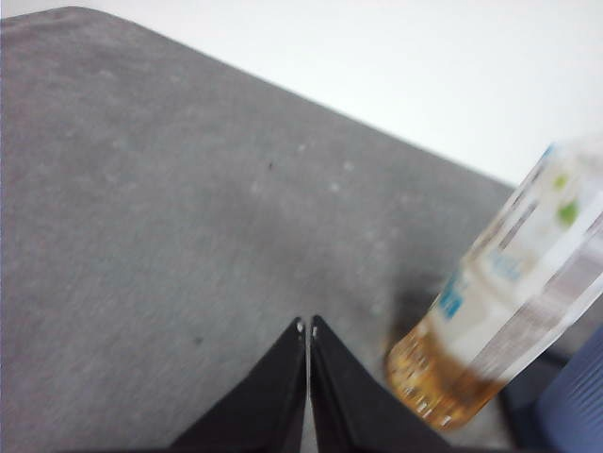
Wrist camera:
<question>Pixel <435, 112> or pixel <369, 330>: which one is farther away from the camera?</question>
<answer>pixel <435, 112></answer>
<question>What distance separates pixel <412, 386> from the camera in centimeters? Round it.</question>
<answer>about 26 cm</answer>
<question>Which is the closer of the two, pixel <73, 368> or pixel <334, 150>?</question>
<answer>pixel <73, 368></answer>
<question>More than 50 cm between the camera and pixel <403, 395>? (yes/no)</question>
<answer>no</answer>
<question>Depth reading at pixel <100, 293> in centimeters? Round it.</question>
<answer>about 25 cm</answer>
<question>How far does pixel <435, 112> sit from pixel <403, 395> in centimeters? Round it.</question>
<answer>about 50 cm</answer>
